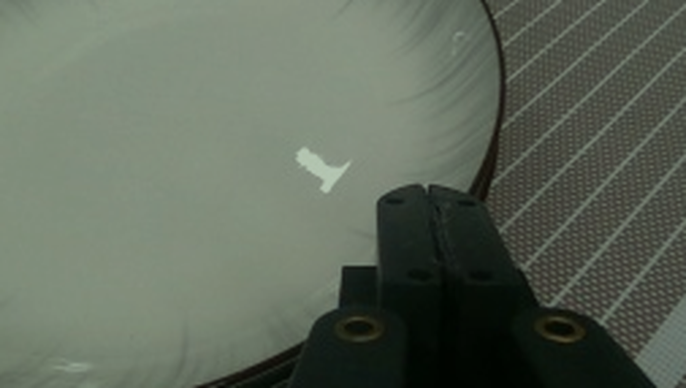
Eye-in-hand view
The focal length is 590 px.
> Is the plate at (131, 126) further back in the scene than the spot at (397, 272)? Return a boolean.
True
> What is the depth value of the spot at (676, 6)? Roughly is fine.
About 227 mm.
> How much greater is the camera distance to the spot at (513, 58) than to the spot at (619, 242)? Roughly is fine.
About 49 mm.
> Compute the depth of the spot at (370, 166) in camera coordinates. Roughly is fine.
About 182 mm.
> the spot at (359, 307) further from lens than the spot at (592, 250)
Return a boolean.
False
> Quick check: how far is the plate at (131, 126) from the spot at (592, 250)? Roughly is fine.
About 151 mm.
